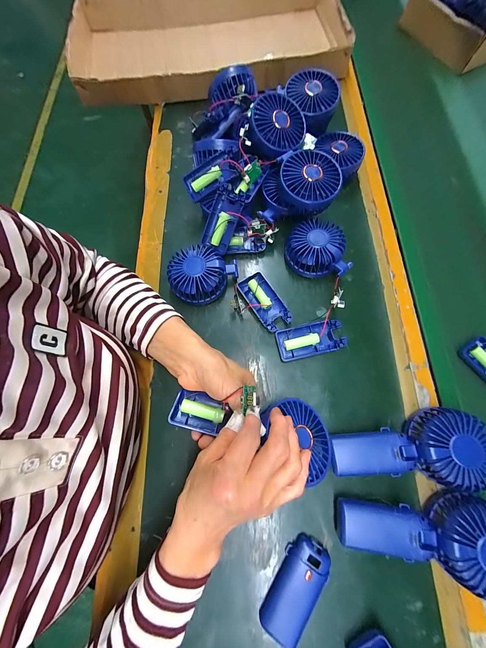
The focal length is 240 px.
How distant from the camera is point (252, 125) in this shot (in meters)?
0.344

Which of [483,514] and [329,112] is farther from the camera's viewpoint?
[329,112]

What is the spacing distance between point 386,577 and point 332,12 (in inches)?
42.18

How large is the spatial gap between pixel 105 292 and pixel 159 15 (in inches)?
29.08

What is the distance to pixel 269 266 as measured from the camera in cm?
38.6

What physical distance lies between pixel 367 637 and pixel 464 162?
1195mm

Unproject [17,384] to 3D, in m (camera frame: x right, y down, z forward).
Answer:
(-0.150, 0.041, 0.158)

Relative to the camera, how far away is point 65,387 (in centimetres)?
17.9

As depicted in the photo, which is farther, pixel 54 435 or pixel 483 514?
pixel 483 514

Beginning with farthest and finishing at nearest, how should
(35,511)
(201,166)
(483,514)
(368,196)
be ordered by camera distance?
(368,196) > (201,166) > (483,514) > (35,511)

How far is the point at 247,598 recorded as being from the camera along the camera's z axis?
0.262 m

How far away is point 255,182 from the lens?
1.192 ft

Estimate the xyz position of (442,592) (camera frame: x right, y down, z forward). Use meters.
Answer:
(0.219, 0.293, 0.259)

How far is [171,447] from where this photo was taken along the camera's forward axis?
0.306 metres

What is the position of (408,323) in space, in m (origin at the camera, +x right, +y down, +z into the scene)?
(0.243, -0.001, 0.347)

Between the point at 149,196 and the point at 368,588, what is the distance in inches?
24.92

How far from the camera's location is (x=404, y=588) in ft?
0.859

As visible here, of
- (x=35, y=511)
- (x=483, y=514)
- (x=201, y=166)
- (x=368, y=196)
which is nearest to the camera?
(x=35, y=511)

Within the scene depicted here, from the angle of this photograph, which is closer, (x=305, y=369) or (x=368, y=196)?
(x=305, y=369)

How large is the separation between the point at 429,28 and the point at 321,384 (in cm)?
95.9

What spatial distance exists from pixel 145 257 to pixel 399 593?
54.0 cm

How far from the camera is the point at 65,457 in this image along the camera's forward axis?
7.45 inches

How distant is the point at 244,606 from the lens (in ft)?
0.854
